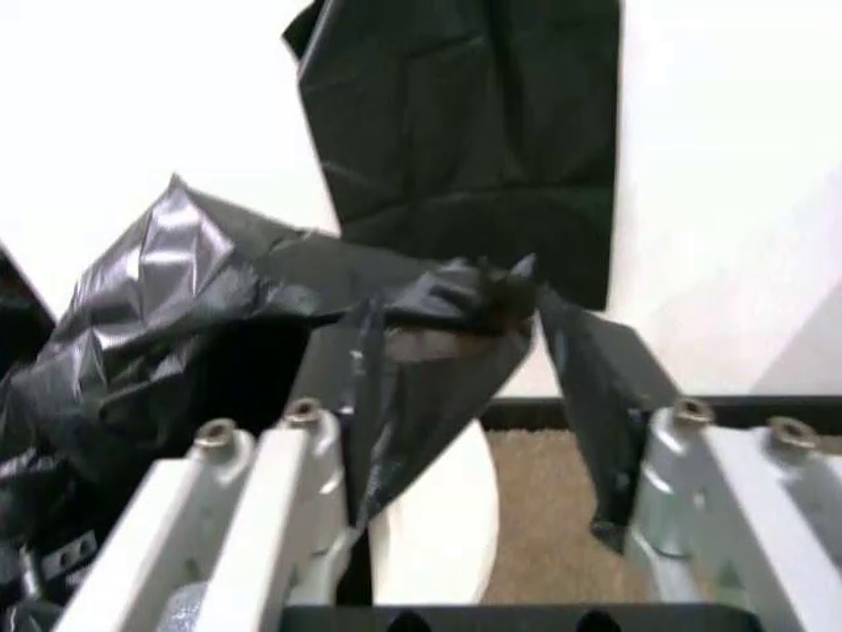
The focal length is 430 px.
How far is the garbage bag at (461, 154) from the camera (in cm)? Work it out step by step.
Actual size ≈ 29.6 cm
Edges: (319, 154), (615, 154)
Size in pixels = 615 - 319 = 296 px
Distance = focal length × actual size / size in pixels = 430 × 29.6 / 296 = 43.0 cm
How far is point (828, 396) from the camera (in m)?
0.546
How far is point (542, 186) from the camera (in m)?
0.431
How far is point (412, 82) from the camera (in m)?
0.408
